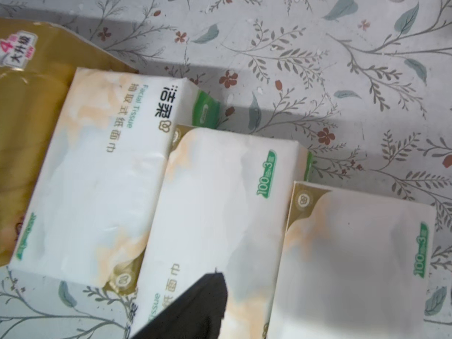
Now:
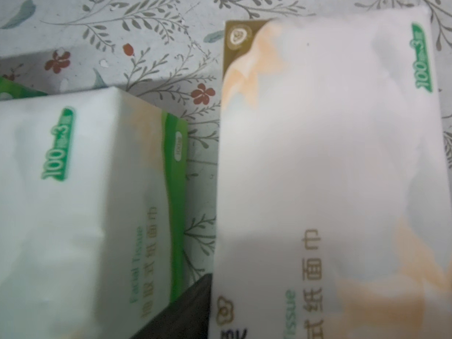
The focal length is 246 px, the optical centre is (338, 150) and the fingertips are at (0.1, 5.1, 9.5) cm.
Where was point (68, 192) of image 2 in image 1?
[268, 207]
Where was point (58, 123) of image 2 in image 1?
[266, 160]
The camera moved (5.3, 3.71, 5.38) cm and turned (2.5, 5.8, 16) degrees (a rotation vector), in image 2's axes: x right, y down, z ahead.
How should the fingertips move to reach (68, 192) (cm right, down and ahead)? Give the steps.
Match in image 1: (268, 207)
Lens distortion: small
With the camera's turn undone = (268, 207) rotated by (-2.5, -5.8, -16) degrees = (261, 242)
Parallax in x = 261 - 68 = 193 px
Pixels from centre = 261 - 338 = -77 px
Depth = (focal length * move right - pixels from centre * move ahead) / parallax = (246 * 5.3 - (-77) * 5.38) / 193 = (1303.8 - (-414.26)) / 193 = 1718.06 / 193 = 8.9 cm
Right of the camera = (x - centre x) * depth / focal length = (68 - 338) * 8.9 / 246 = -9.8 cm
Down from the camera = (y - centre y) * depth / focal length = (192 - 150) * 8.9 / 246 = 1.5 cm
Offset = (right, down, depth) - fingertips = (-9.8, 1.5, 8.9) - (0.1, 5.1, 9.5) = (-9.9, -3.6, -0.6) cm
If I closed now, would that point be between the fingertips? no
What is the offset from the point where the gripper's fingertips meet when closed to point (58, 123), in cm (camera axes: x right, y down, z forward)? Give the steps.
Match in image 1: (266, 160)
Lens distortion: small
With the camera's turn undone = (266, 160) rotated by (-2.5, -5.8, -16) degrees = (245, 195)
Parallax in x = 245 - 58 = 187 px
Pixels from centre = 245 - 338 = -93 px
Depth = (focal length * move right - pixels from centre * move ahead) / parallax = (246 * 5.3 - (-93) * 5.38) / 187 = (1303.8 - (-500.34)) / 187 = 1804.14 / 187 = 9.6 cm
Right of the camera = (x - centre x) * depth / focal length = (58 - 338) * 9.6 / 246 = -10.9 cm
Down from the camera = (y - centre y) * depth / focal length = (123 - 150) * 9.6 / 246 = -1.1 cm
Offset = (right, down, depth) - fingertips = (-10.9, -1.1, 9.6) - (0.1, 5.1, 9.5) = (-11.0, -6.2, 0.1) cm
If I closed now, would that point be between the fingertips? no
